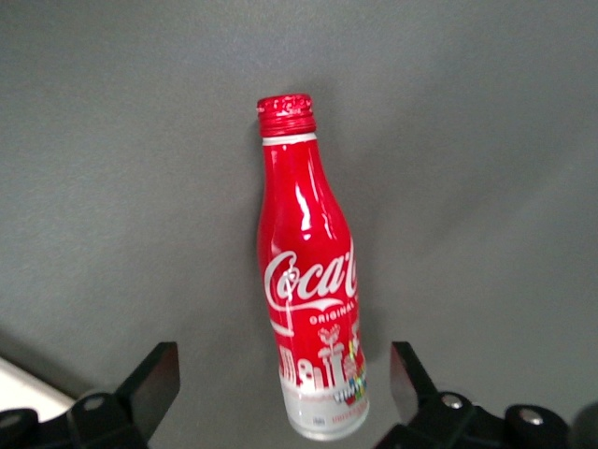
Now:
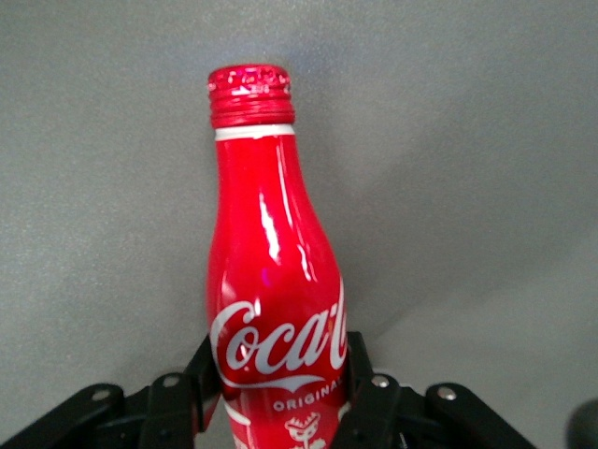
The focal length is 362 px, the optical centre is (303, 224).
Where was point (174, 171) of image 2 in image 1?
[226, 160]
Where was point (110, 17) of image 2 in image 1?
[178, 56]
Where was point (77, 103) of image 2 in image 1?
[158, 117]
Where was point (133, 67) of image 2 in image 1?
[195, 89]
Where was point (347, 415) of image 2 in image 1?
on the gripper
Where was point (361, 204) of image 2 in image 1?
[357, 175]
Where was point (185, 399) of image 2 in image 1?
on the gripper
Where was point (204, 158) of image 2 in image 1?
[246, 149]
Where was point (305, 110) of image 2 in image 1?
[315, 111]
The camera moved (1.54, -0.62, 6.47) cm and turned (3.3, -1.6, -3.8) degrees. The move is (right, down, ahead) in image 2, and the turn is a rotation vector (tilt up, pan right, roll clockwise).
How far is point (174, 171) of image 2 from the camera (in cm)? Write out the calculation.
Same point in image 1: (226, 160)
Lens distortion: small
Without the rotation = (226, 160) rotated by (-3.3, 1.6, 3.8) degrees = (241, 177)
Disparity in x = 241 − 174 = 67 px
Pixels from centre = 241 − 303 = -62 px
Depth = (focal length × move right − pixels from centre × move ahead) / disparity = (362 × 1.54 − (-62) × 6.47) / 67 = (557.48 − (-401.14)) / 67 = 958.62 / 67 = 14.3 cm
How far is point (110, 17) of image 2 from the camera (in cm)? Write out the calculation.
Same point in image 1: (178, 56)
Lens distortion: small
Without the rotation = (178, 56) rotated by (-3.3, 1.6, 3.8) degrees = (202, 75)
Disparity in x = 202 − 110 = 92 px
Pixels from centre = 202 − 303 = -101 px
Depth = (focal length × move right − pixels from centre × move ahead) / disparity = (362 × 1.54 − (-101) × 6.47) / 92 = (557.48 − (-653.47)) / 92 = 1210.95 / 92 = 13.2 cm
